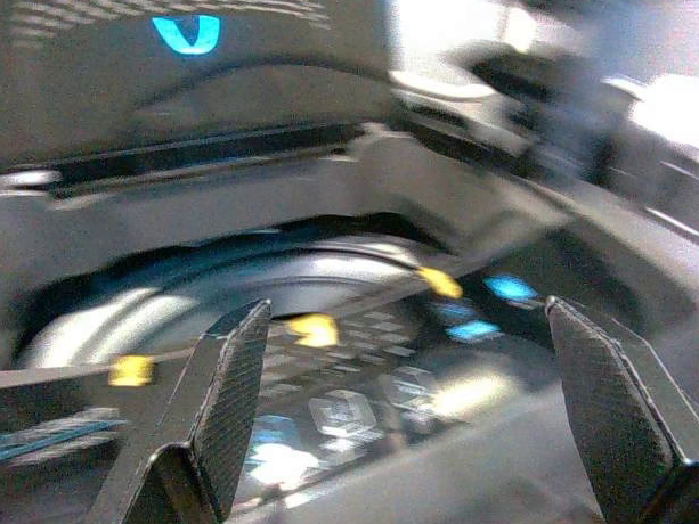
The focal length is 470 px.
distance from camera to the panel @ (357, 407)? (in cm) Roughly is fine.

19 cm

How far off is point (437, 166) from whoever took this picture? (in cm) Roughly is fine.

44 cm

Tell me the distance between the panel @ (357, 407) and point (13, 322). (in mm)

317 mm

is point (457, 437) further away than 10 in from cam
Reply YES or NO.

NO

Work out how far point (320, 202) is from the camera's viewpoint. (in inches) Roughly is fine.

20 in

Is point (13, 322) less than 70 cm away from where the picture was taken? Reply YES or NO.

YES

